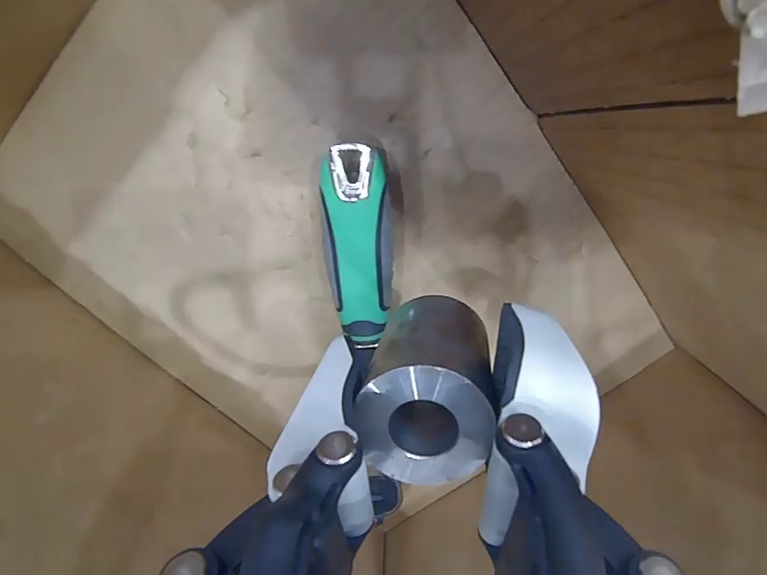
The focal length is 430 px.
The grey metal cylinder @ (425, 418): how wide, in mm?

A grasp on the grey metal cylinder @ (425, 418) requires a jaw opening of about 32 millimeters.

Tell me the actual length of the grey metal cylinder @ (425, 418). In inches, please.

Along its longest axis, the grey metal cylinder @ (425, 418) measures 2.0 inches.

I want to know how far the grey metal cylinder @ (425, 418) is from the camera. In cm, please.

In camera coordinates, the grey metal cylinder @ (425, 418) has a depth of 10.8 centimeters.

